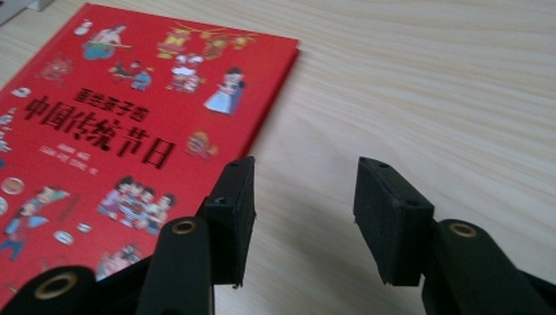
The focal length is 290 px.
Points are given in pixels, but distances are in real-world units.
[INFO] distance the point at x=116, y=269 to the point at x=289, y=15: 0.175 m.
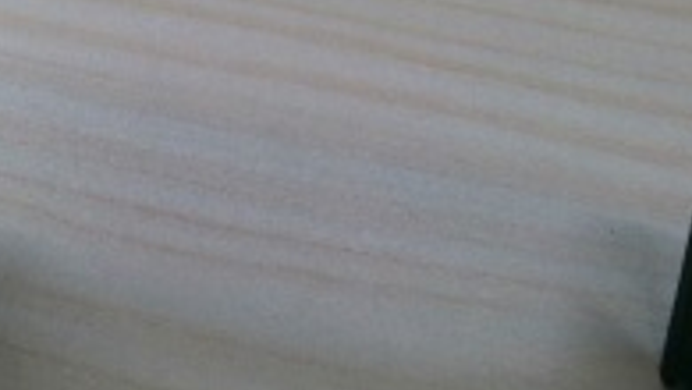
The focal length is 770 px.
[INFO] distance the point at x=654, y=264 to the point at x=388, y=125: 0.040 m.
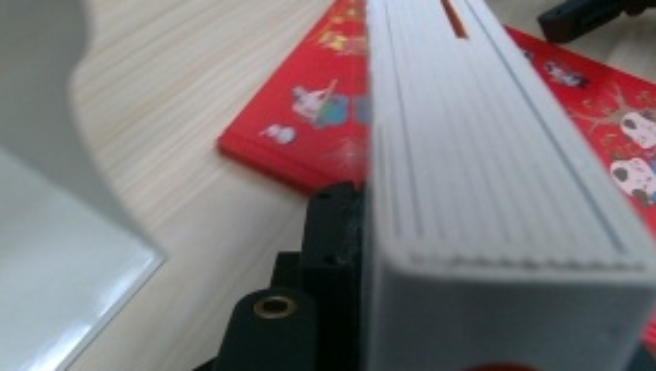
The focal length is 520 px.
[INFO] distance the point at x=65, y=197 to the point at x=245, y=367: 0.205 m.
